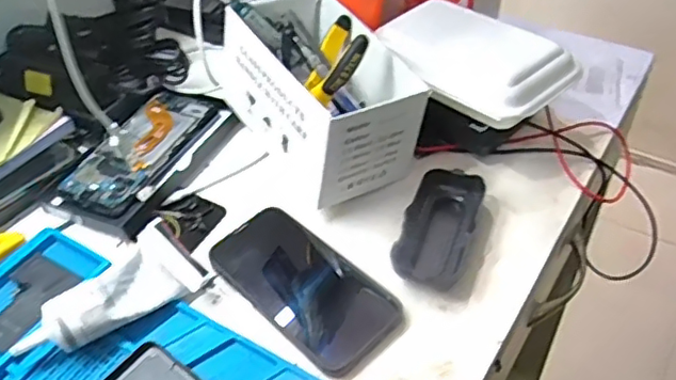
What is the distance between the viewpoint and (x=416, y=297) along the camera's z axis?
0.458m

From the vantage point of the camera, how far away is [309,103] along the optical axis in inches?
18.39

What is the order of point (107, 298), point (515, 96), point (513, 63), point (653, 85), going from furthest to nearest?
point (653, 85) > point (513, 63) > point (515, 96) > point (107, 298)

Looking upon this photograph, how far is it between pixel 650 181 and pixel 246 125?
1.095m

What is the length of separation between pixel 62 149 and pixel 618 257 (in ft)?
2.888

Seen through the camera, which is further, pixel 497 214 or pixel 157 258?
pixel 497 214

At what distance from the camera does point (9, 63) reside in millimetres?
622

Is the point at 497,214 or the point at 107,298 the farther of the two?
the point at 497,214

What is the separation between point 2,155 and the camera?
54.2 cm

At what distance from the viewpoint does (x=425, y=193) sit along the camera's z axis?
1.691ft

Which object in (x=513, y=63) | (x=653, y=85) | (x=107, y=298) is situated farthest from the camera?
(x=653, y=85)

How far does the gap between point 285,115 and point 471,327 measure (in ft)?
0.706

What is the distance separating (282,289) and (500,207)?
410 millimetres

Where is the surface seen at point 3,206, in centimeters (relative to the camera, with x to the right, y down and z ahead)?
(-28.8, 1.4, 53.5)

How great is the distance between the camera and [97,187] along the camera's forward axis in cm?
53.8

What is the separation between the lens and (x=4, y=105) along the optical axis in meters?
0.595

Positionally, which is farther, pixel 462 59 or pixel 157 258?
pixel 462 59

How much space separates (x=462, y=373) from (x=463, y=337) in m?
0.026

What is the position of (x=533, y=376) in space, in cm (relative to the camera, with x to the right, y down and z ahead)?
(35.5, 33.8, 114.0)

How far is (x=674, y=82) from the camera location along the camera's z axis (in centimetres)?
135.8

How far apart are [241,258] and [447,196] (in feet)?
1.267

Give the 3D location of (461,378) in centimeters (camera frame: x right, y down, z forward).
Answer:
(8.2, 12.6, 41.9)

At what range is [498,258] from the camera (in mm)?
478
